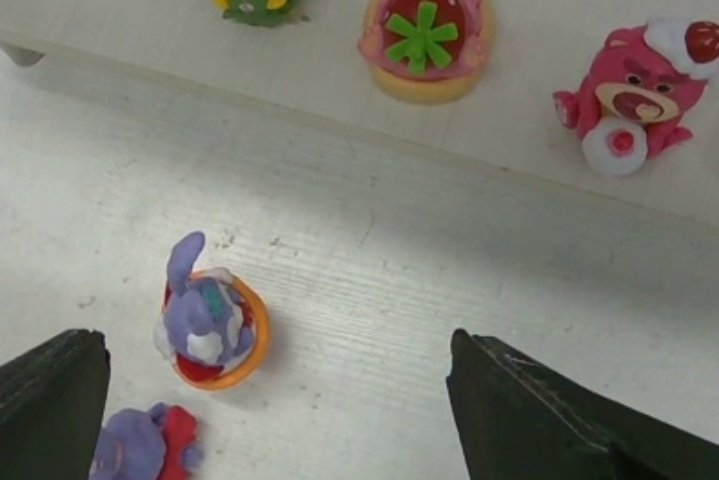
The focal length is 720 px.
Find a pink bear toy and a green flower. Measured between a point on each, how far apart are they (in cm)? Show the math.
Pink bear toy: pixel (652, 70), depth ≈ 22.7 cm
Green flower: pixel (418, 48), depth ≈ 24.4 cm
Offset in the image plane ≈ 7.3 cm
Depth offset = 24.4 - 22.7 = 1.7 cm
Distance = √(offset in the image plane² + depth offset²) = √(7.3² + 1.7²) = 7.5 cm
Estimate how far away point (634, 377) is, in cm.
31.3
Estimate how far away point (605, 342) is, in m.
0.32
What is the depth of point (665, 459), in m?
0.08
